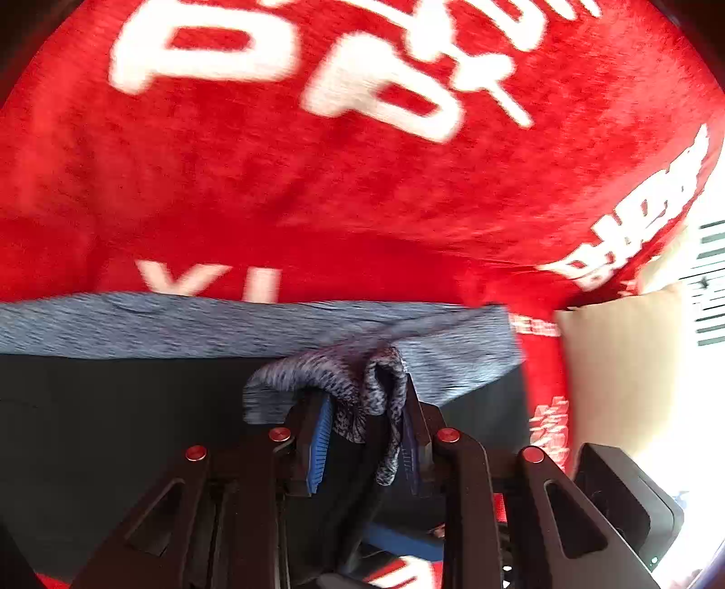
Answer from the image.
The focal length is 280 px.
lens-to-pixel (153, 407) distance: 113 mm
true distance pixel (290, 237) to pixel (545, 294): 401 mm
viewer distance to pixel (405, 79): 75 mm
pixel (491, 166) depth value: 120 mm
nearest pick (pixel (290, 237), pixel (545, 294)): pixel (290, 237)
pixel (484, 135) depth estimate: 101 mm
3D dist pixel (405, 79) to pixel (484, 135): 48 mm
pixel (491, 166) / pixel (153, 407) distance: 220 mm
